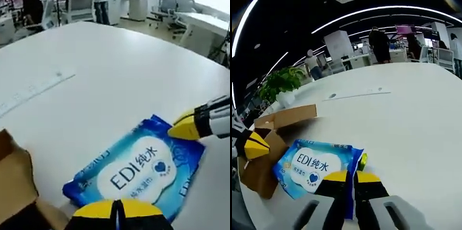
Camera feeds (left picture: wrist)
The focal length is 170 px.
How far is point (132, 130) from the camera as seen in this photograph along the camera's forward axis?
0.235 m

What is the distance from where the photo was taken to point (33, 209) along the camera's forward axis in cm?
10.9

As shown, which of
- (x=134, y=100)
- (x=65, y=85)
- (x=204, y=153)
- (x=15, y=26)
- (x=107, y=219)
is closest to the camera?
(x=107, y=219)

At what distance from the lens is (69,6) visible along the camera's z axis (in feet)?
7.325

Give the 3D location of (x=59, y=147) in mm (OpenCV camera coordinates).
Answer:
(-90, 51, 254)

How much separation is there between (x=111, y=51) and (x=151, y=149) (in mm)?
408

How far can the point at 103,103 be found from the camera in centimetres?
33.1

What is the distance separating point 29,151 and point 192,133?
25.2 centimetres

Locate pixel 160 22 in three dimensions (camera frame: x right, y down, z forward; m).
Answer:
(1.212, -2.567, 3.908)

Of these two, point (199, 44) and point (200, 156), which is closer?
point (200, 156)

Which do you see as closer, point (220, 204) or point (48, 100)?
point (220, 204)

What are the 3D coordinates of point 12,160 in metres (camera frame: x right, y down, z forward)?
(-0.153, 0.065, 0.203)

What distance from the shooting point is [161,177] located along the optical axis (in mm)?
186

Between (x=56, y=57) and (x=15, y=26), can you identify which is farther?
(x=15, y=26)

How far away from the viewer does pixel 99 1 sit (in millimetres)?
2765

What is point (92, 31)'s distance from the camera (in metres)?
0.725

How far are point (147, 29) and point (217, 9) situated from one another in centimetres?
205.6

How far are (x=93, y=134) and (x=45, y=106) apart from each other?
0.432 ft

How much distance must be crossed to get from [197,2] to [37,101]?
192.70 inches

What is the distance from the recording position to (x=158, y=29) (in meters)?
3.700

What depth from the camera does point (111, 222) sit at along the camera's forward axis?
0.076 m

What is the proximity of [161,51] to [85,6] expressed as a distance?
254.0 centimetres

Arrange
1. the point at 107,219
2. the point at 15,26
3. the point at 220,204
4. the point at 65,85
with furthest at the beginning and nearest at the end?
the point at 15,26, the point at 65,85, the point at 220,204, the point at 107,219
